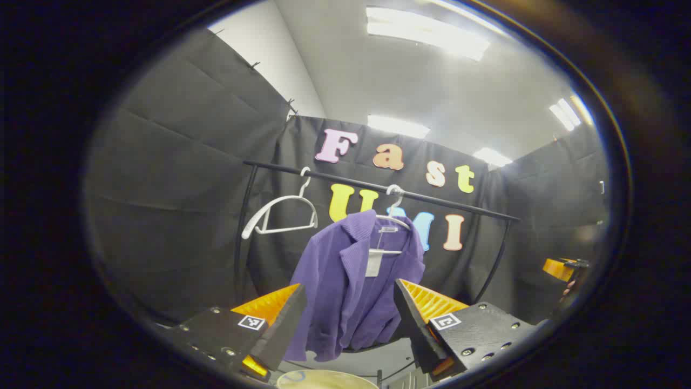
Q: does the spot at pixel (315, 85) sit closer to the lens than the black rail at (379, 188) does
A: no
Q: Range to the spot at pixel (260, 188), in inches?
A: around 46.2 inches
Q: what's the real distance the purple jacket at (351, 281) to the black rail at (379, 188)
(Unit: inches)
A: around 11.5 inches
Q: Does the spot at pixel (309, 212) or the purple jacket at (351, 281) sit farther from the camera?
A: the spot at pixel (309, 212)
Q: How far does the camera sit from the spot at pixel (226, 242), in inches?
A: around 34.6 inches
Q: Is the spot at pixel (356, 167) more in the foreground than the spot at pixel (218, 196)?
A: no
Q: How far off is the spot at pixel (293, 266) from whoever took this picture, in inches?
A: around 42.5 inches
